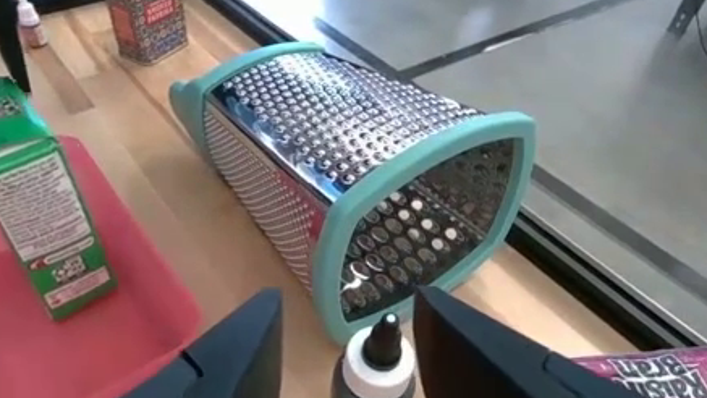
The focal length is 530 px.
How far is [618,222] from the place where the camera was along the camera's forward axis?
174.7 centimetres

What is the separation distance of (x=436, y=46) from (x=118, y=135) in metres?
2.142

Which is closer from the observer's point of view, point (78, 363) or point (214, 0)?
point (78, 363)

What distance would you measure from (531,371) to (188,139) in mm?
407

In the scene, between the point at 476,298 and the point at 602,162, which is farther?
the point at 602,162

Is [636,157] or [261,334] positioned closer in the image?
[261,334]

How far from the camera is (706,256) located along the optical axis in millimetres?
1671

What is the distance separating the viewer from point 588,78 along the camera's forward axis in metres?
2.353

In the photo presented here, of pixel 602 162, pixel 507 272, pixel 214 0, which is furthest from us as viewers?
pixel 602 162

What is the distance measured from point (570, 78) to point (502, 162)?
2239mm

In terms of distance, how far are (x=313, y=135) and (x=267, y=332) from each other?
21.1 cm

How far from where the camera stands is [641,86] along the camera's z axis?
2346 mm

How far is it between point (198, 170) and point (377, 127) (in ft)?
0.613

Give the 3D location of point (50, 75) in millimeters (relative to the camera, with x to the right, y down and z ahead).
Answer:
(-291, -119, 487)

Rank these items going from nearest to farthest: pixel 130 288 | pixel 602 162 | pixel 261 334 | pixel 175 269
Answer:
pixel 261 334 → pixel 130 288 → pixel 175 269 → pixel 602 162

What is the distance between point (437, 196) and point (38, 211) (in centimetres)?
24.6

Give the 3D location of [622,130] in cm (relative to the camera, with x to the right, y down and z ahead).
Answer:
(101.7, -25.9, 210.3)

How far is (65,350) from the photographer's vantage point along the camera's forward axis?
0.287 metres

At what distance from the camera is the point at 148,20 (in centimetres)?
48.8

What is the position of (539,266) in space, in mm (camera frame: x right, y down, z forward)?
(127, 46, 370)

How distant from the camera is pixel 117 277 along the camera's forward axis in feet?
1.038

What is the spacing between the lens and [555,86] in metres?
2.288

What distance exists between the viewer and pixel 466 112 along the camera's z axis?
297 mm
